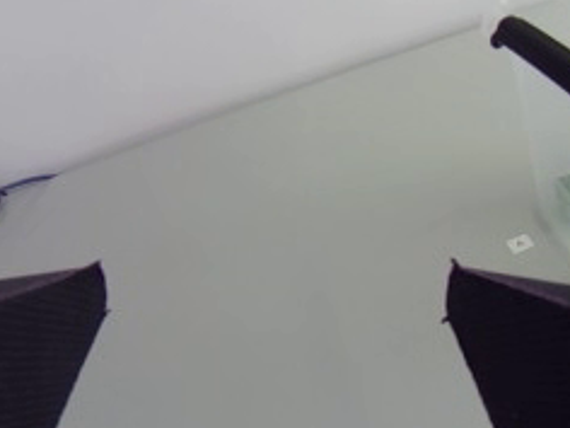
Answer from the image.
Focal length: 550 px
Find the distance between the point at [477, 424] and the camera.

306 mm.

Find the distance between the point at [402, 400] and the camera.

337 mm.

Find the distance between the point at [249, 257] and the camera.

482 mm.

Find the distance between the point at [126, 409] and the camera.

390 mm.

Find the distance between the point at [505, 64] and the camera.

597 mm.

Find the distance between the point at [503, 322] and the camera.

85 mm.

